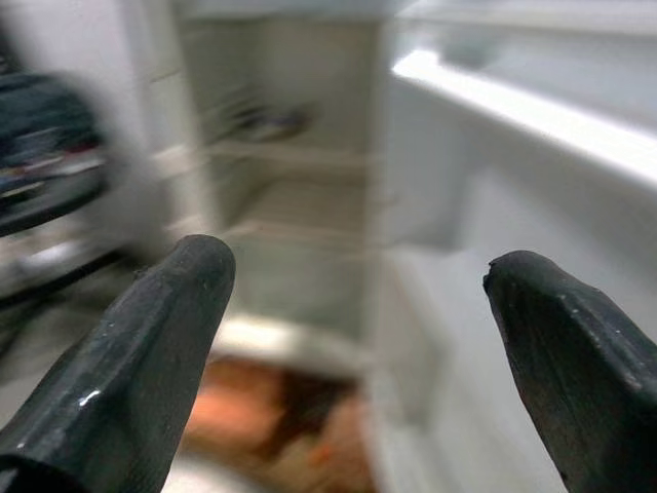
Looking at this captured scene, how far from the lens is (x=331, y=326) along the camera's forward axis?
855mm

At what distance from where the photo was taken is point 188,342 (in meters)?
0.07

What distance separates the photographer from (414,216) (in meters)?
0.44

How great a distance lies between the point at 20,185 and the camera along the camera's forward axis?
925 mm

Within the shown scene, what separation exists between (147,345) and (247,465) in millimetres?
910

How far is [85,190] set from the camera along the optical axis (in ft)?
3.29

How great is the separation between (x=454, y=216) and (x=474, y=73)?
0.528ft

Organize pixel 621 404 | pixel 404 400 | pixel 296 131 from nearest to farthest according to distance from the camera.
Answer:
1. pixel 621 404
2. pixel 404 400
3. pixel 296 131

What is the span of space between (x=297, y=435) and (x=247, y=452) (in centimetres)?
11.4

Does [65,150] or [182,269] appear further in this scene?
[65,150]

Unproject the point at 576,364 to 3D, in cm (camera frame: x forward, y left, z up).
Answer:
(6.8, -4.2, -2.1)

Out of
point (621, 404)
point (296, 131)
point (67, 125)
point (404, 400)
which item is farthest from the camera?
point (67, 125)

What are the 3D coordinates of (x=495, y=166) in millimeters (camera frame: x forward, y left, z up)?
(357, -149, 64)

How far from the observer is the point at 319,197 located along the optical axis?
2.817ft

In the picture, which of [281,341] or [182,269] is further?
[281,341]

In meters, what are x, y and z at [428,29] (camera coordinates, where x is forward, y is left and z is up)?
(0.350, -0.089, 0.181)

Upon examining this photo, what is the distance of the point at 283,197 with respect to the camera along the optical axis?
0.86 meters

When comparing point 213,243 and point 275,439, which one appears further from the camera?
point 275,439

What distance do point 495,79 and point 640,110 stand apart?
0.12 m

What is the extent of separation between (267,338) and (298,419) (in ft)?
0.75

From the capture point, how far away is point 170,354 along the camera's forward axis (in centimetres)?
6.8

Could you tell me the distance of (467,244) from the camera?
1.359 feet

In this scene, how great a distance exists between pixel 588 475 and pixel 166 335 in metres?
0.07
